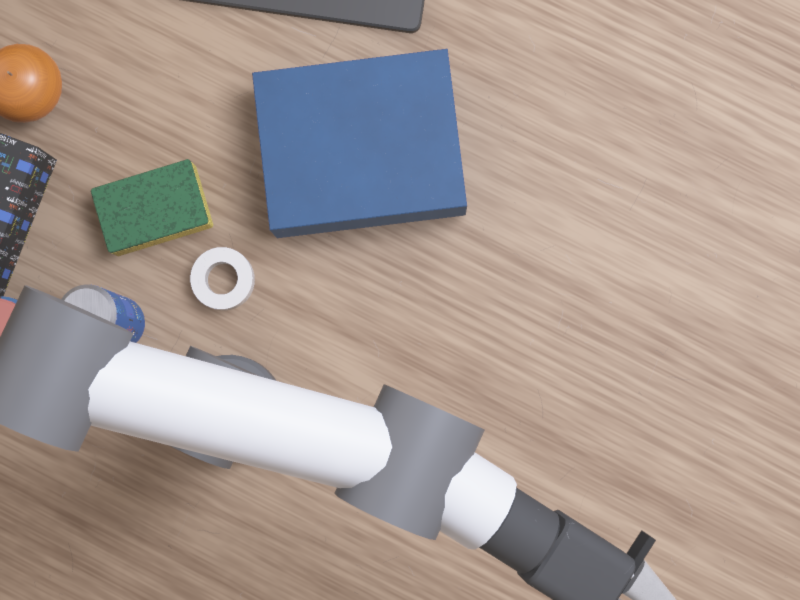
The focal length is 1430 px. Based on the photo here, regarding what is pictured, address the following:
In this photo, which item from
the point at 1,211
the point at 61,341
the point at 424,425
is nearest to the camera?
the point at 61,341

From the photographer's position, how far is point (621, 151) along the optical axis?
1.39 metres

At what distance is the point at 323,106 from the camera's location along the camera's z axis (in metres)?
1.34

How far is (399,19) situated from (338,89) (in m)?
0.11

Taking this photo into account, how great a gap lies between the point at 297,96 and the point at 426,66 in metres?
0.12

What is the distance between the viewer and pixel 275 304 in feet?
4.55

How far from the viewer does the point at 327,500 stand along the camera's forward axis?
54.01 inches

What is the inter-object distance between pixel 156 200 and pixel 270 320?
0.520 ft

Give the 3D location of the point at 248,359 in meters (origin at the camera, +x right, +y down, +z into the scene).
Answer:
(-0.143, 0.056, 1.353)

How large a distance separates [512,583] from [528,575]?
0.37 metres

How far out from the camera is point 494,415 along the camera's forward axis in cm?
137.5

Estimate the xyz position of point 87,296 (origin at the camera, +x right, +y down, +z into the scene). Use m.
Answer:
(-0.275, -0.003, 1.258)

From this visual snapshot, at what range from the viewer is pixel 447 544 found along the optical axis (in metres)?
1.37

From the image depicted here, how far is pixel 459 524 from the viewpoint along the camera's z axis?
0.97 metres

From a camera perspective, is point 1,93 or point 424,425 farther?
point 1,93

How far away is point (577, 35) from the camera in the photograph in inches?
55.22
